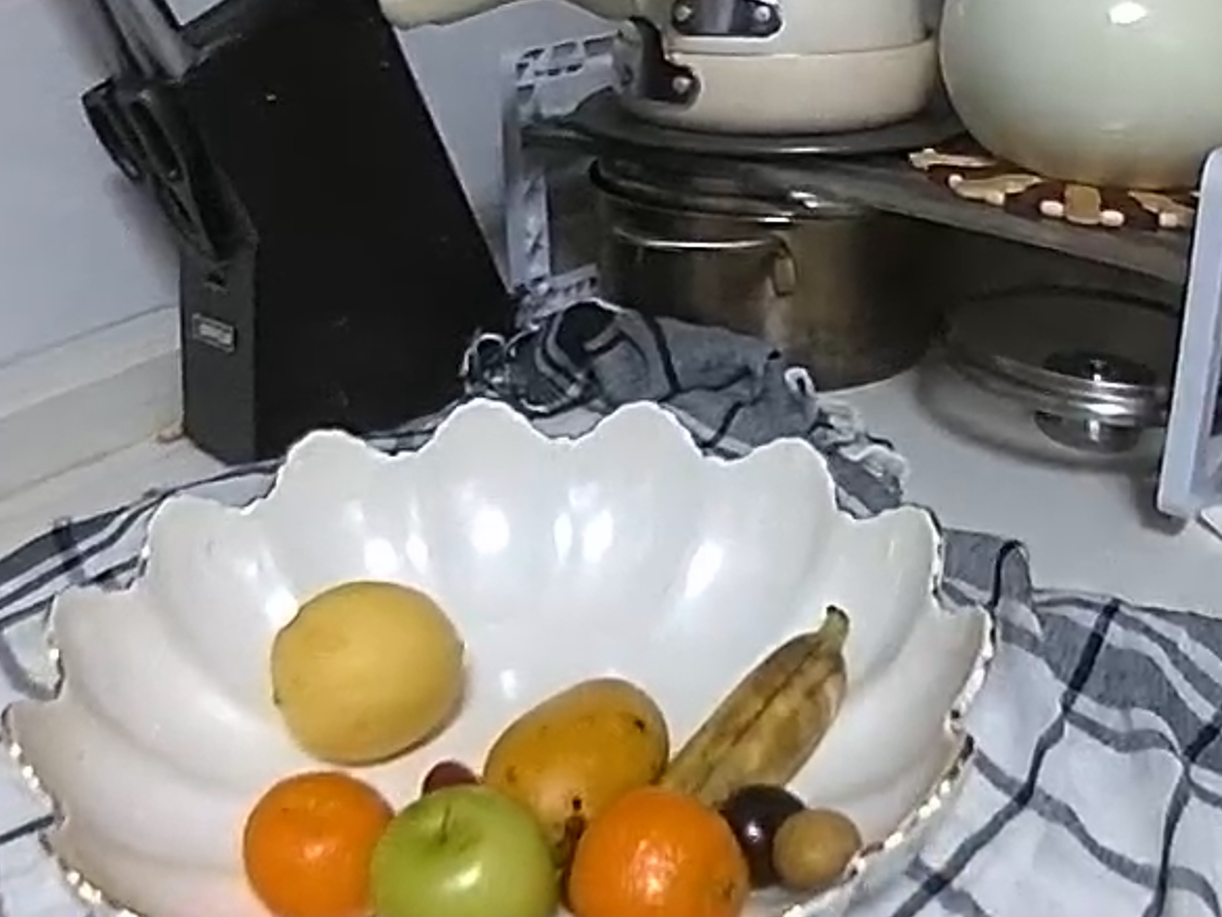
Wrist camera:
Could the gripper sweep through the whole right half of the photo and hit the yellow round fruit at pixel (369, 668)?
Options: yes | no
no

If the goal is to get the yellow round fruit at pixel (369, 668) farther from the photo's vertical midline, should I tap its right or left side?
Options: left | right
right

